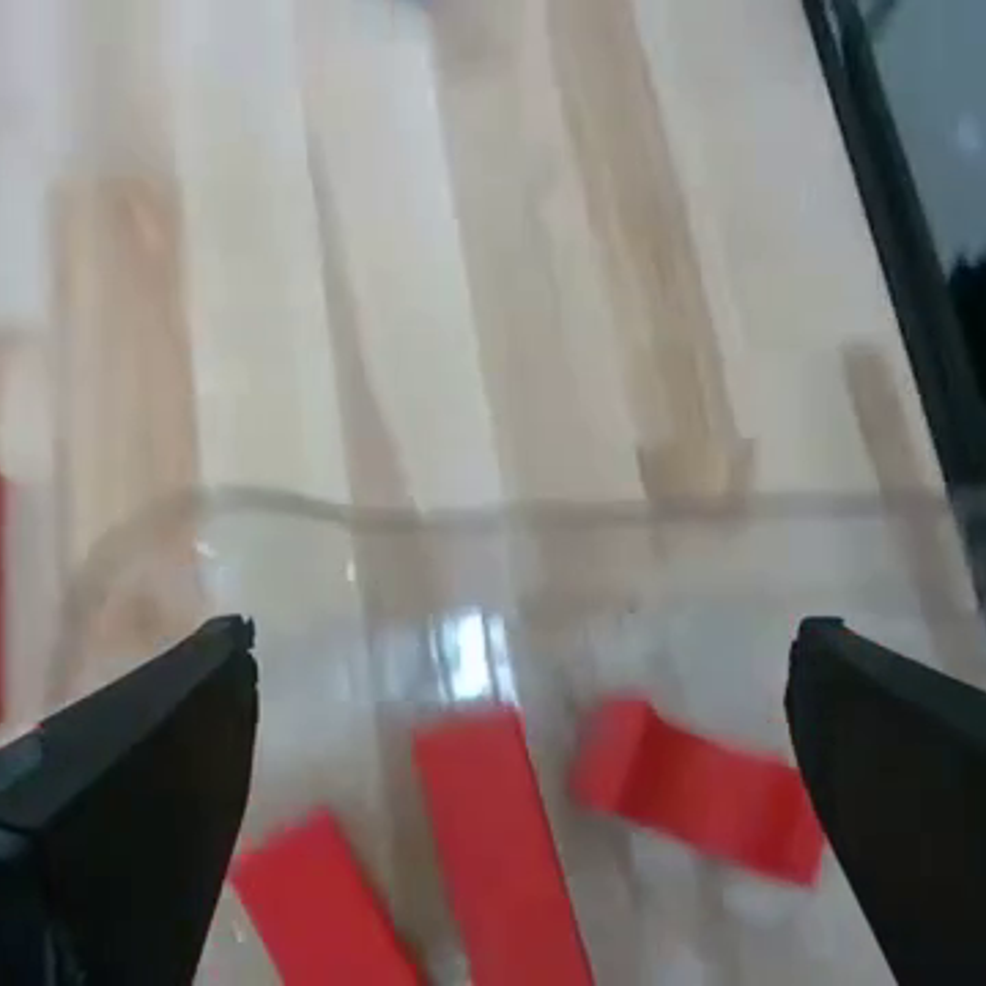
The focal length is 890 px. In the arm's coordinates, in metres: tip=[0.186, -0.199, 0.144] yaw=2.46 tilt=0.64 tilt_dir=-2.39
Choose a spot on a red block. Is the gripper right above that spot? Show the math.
Red block: pixel (472, 757)
Spot straight below the gripper: (431, 716)
Offset right in the image ≈ 0.010 m
Offset up in the image ≈ -0.011 m
Image right, in the arm's axes = (cos(yaw), sin(yaw)) = (cos(2.46), sin(2.46)) = (-0.777, 0.630)
Image up, in the arm's axes = (-sin(yaw), cos(yaw)) = (-0.630, -0.777)
Move = offset right × image right + offset up × image up = 0.010 × (-0.777, 0.630) + (-0.011) × (-0.630, -0.777) = (-0.001, 0.015) m
Goal = tip + move = (0.186, -0.199) + (-0.001, 0.015) = (0.185, -0.184) m
Distance to move = √((-0.001)² + 0.015²) = 0.015 m
Lined up (within 0.02 m)? 0.015 < 0.02, so yes
